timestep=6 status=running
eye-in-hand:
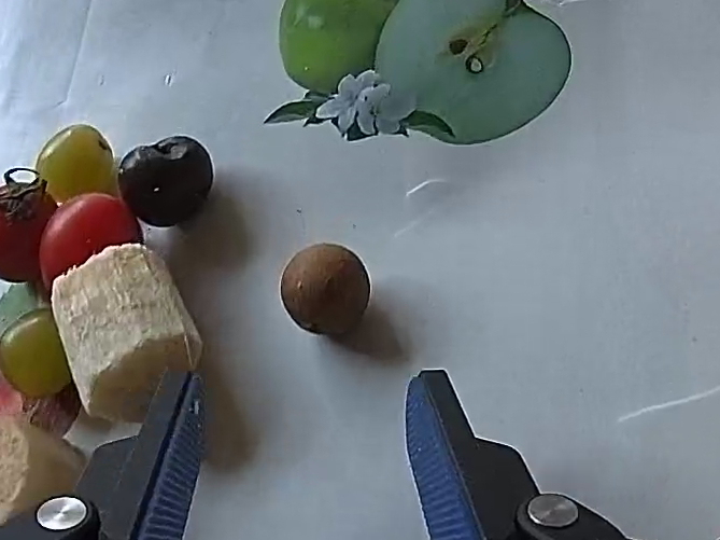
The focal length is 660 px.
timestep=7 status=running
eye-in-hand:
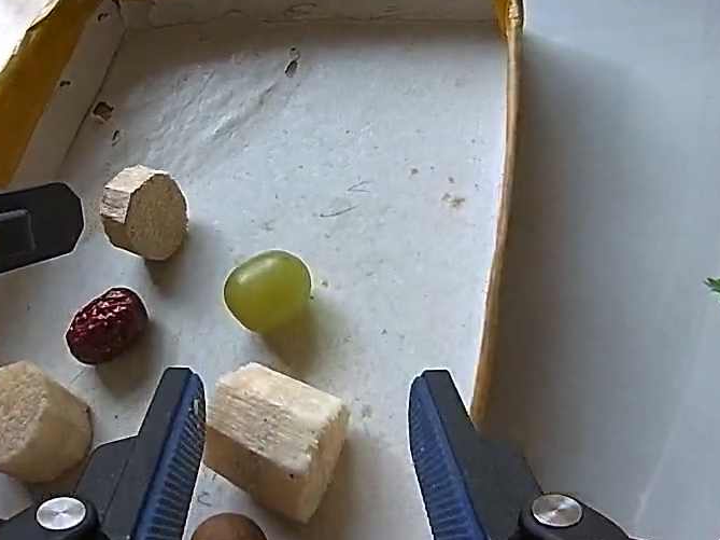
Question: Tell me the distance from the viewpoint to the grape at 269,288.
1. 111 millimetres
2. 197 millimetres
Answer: 2. 197 millimetres

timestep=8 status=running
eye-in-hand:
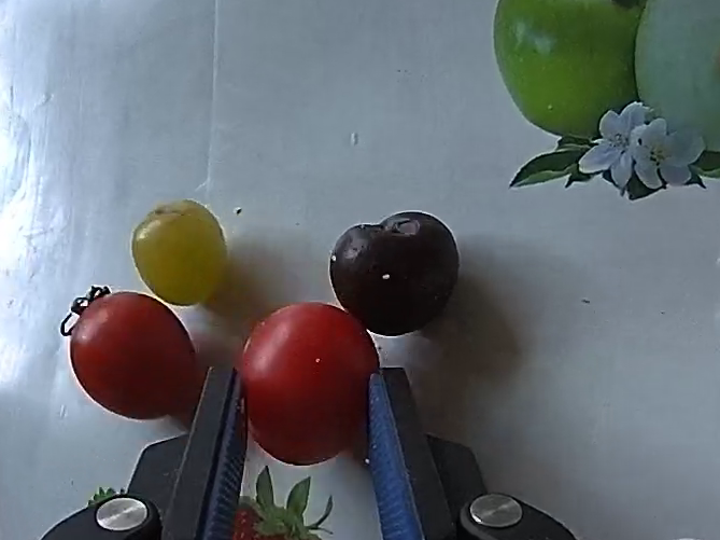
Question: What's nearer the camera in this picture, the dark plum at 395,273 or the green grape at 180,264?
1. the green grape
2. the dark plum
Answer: 2. the dark plum

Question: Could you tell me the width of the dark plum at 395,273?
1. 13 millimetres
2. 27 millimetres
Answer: 2. 27 millimetres

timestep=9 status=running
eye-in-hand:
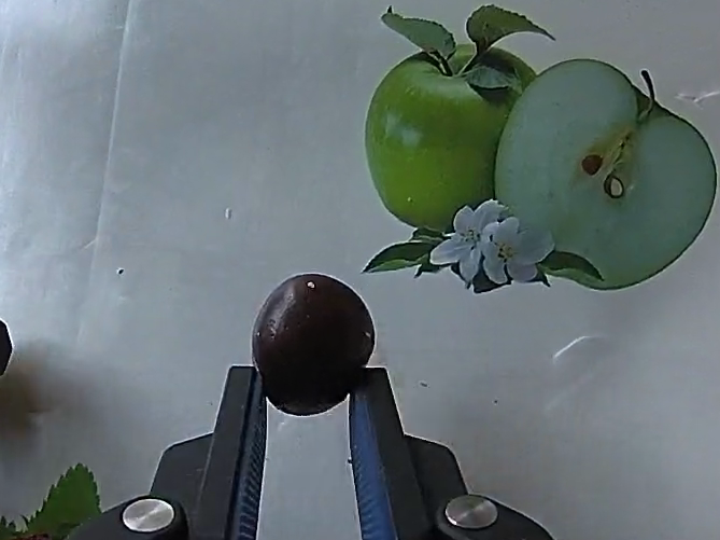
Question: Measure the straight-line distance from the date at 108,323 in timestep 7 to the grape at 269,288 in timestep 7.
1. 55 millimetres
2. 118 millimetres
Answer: 1. 55 millimetres

